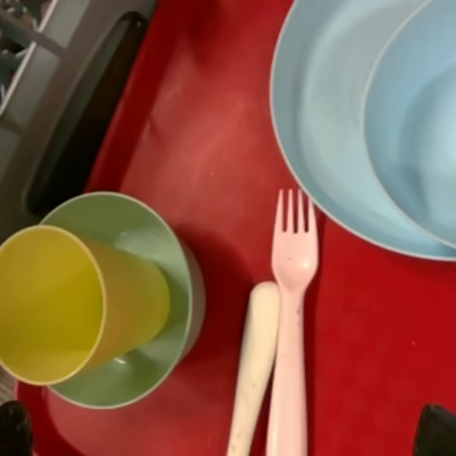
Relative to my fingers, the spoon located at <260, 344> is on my right.
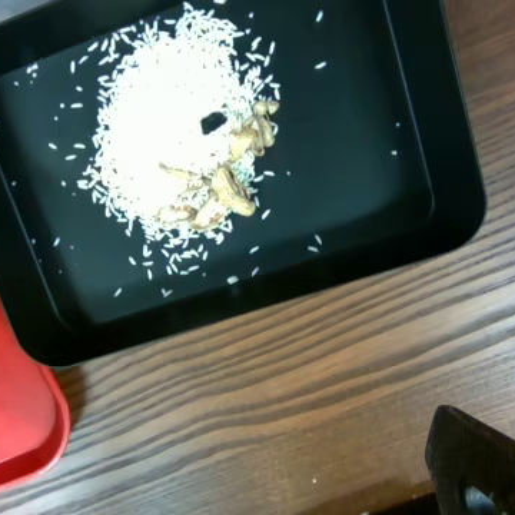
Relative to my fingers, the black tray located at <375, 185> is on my right.
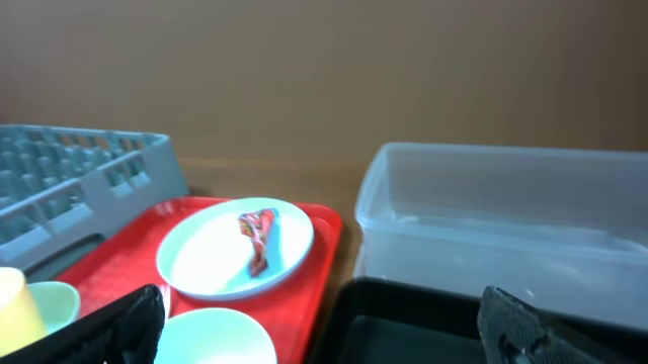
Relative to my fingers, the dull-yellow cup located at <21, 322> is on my left.
